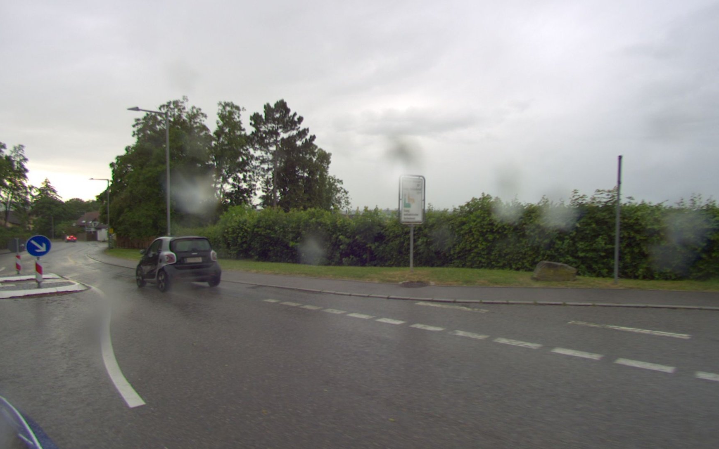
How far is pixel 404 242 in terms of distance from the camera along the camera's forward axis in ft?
55.1

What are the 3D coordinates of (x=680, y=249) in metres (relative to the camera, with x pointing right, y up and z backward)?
(8.57, -0.65, -11.10)

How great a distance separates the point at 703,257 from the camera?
11.0m

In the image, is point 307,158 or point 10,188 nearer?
point 307,158

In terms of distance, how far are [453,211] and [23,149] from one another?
83973 mm

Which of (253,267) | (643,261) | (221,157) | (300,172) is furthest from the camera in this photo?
(300,172)

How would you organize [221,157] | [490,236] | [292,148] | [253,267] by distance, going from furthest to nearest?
[292,148] → [221,157] → [253,267] → [490,236]

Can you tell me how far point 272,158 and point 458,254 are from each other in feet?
135

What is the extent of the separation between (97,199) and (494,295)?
61.4 m

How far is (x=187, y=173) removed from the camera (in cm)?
4410

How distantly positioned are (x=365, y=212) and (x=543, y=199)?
7.51 m

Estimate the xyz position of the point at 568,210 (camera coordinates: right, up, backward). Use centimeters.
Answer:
(633, 41, -1253)

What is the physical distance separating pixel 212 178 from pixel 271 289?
39.3 m

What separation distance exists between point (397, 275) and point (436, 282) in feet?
4.74

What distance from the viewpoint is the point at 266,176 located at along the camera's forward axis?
5259 centimetres

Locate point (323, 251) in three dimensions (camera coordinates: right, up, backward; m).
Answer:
(-1.80, -1.31, -20.66)

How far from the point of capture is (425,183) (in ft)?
40.0

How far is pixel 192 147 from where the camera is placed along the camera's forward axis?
42757mm

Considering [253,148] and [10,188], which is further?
[10,188]

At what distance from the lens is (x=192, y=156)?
42489 mm

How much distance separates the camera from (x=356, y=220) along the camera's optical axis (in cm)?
1866

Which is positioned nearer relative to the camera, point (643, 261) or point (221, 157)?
point (643, 261)

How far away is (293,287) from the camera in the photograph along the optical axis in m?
11.3
